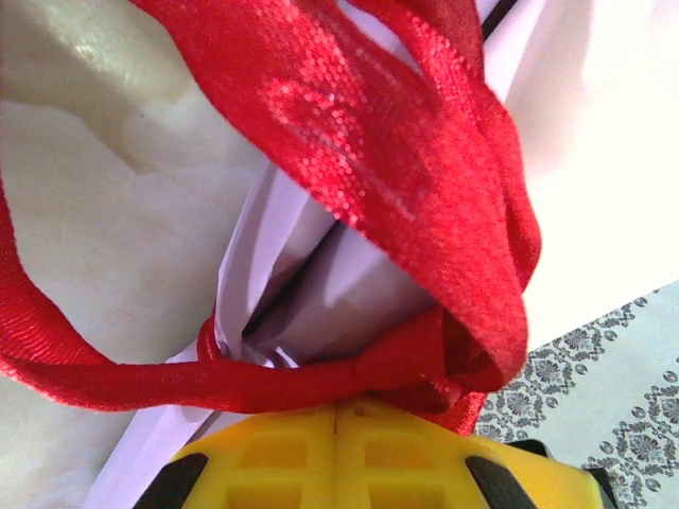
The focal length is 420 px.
From the wrist camera view, how far is the ribbon at pixel x=371, y=160 from the fingertips, in centimetres? Leave out the unit.
6.0
